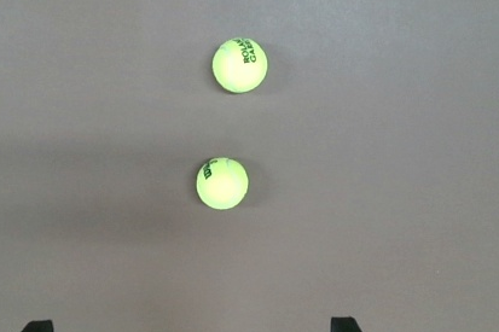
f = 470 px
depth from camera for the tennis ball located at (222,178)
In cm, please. It's roughly 59 cm from the lens.
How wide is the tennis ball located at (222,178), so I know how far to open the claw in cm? About 6 cm across.
